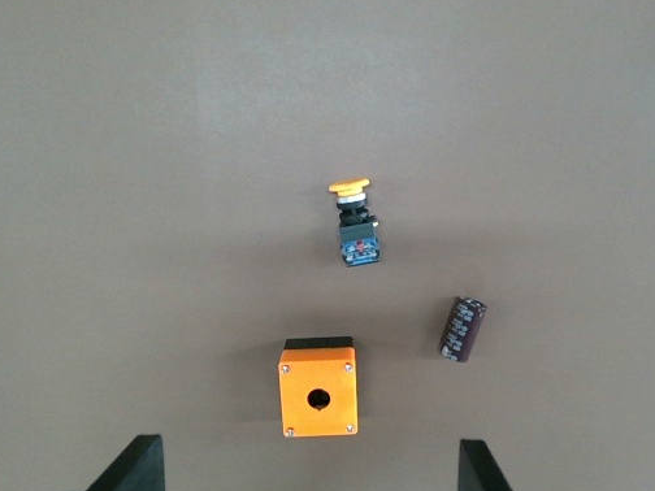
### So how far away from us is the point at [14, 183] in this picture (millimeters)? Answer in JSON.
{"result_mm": 502}

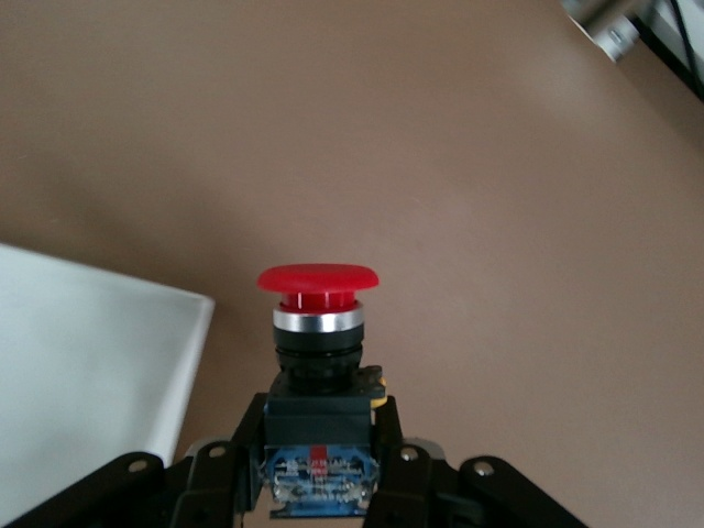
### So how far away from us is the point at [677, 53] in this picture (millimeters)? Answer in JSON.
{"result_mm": 408}

